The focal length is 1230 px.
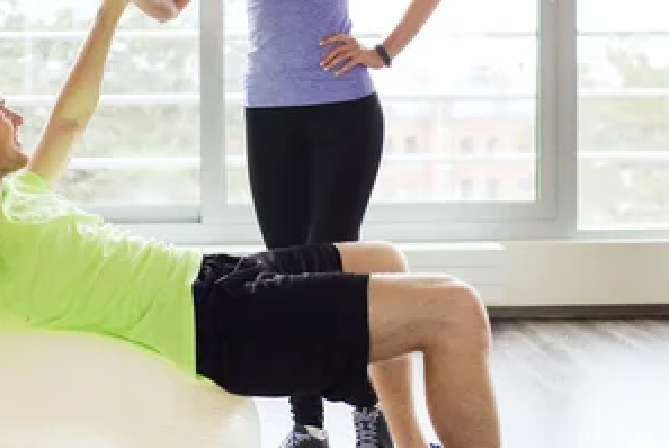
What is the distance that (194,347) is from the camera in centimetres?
177

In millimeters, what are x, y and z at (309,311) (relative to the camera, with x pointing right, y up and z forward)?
(-36, -125, 1772)

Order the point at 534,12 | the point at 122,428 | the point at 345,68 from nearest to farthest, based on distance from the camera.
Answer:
1. the point at 122,428
2. the point at 345,68
3. the point at 534,12

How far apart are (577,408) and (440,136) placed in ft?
5.29

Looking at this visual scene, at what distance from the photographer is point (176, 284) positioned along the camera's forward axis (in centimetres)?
180

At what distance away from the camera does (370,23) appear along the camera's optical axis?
14.4 ft

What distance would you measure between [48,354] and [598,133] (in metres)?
3.33

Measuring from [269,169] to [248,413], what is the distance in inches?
27.1

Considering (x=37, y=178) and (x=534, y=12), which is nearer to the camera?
(x=37, y=178)

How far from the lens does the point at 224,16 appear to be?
4242 mm

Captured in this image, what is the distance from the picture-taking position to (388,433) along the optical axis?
8.28 feet

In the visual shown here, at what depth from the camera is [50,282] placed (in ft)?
5.64

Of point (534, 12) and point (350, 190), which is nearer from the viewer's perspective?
point (350, 190)

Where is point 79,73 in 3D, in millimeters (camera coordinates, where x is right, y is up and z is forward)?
(-430, 255, 2049)

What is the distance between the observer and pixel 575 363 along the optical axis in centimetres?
361

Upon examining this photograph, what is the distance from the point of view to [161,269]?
181 cm

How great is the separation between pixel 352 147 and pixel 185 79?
2073 mm

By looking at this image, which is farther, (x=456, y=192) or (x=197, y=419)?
(x=456, y=192)

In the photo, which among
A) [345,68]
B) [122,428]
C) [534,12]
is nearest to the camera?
[122,428]

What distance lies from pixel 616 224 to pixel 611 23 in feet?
2.39

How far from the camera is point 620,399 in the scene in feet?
10.5

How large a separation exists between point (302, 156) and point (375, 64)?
0.23 metres

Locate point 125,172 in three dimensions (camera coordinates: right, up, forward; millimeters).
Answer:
(-752, 185, 4379)
